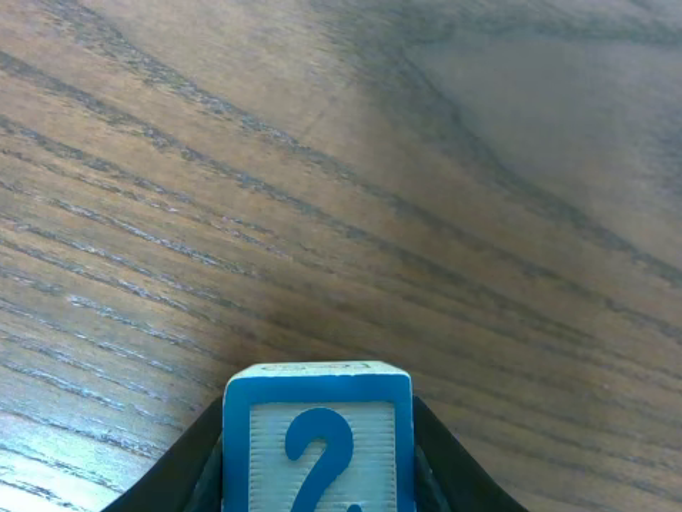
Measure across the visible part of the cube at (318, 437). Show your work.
Real size ≈ 3.0 cm
Opposite edges: (223, 437), (413, 437)
Size in pixels = 413 − 223 = 190 px
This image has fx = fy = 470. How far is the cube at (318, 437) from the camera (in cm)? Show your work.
Depth = focal length × real size ÷ size in pixels = 470 × 3.0 ÷ 190 = 7.4 cm
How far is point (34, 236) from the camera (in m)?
0.101
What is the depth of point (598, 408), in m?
0.111
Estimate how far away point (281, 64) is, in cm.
11.5
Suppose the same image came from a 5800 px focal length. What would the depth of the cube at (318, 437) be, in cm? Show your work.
Depth = focal length × real size ÷ size in pixels = 5800 × 3.0 ÷ 190 = 91.6 cm
